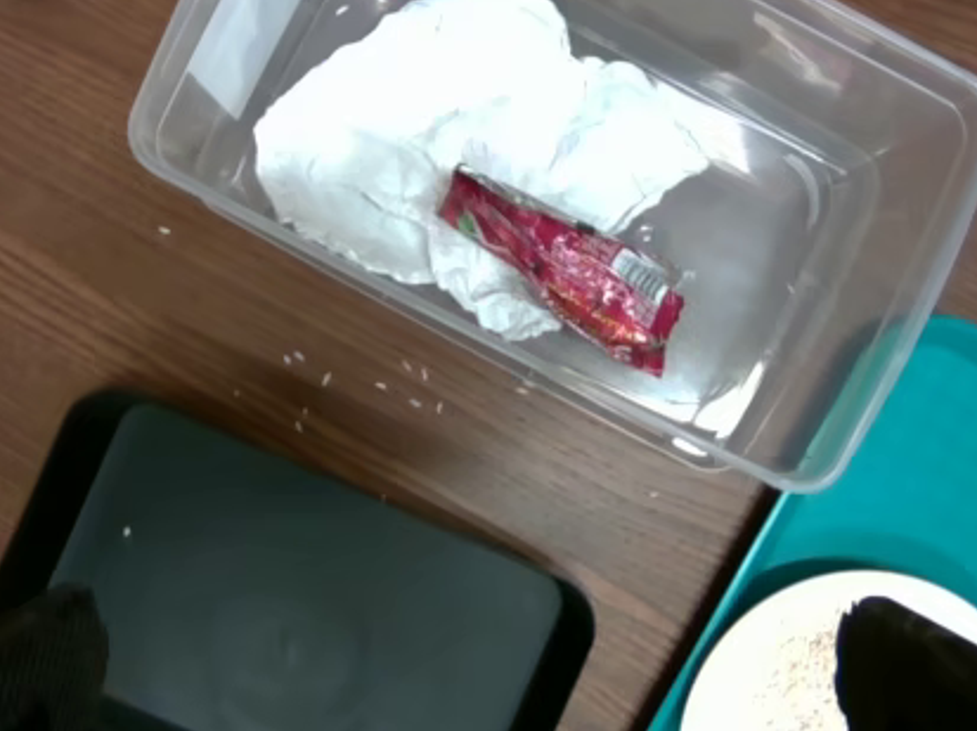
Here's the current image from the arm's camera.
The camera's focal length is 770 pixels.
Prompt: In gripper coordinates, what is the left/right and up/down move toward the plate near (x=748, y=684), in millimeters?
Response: You'd move 139 mm to the right and 252 mm down.

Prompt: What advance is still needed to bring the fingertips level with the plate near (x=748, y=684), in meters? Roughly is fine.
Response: Roughly 0.21 m ahead of the tips.

